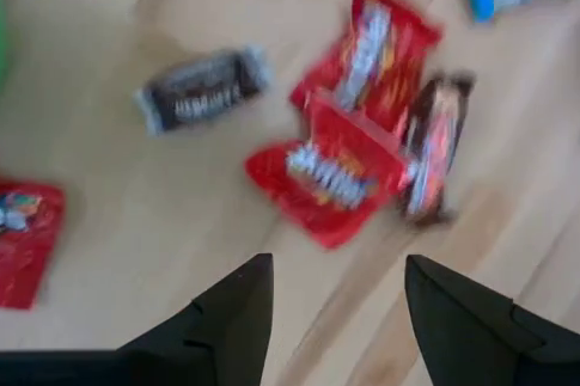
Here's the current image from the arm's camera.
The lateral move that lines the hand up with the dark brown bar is 0.06 m left.
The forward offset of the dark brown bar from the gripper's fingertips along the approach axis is 0.10 m.
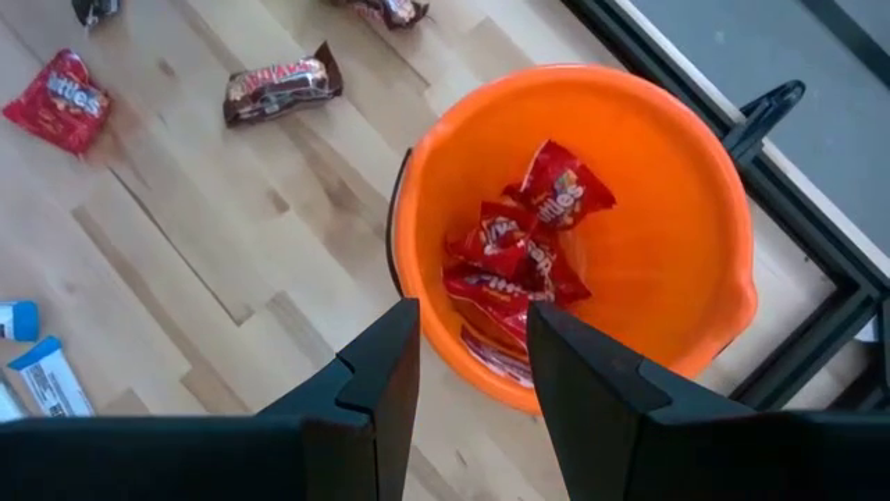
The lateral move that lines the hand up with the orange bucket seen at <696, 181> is 0.12 m right.
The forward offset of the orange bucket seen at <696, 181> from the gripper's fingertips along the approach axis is 0.13 m.
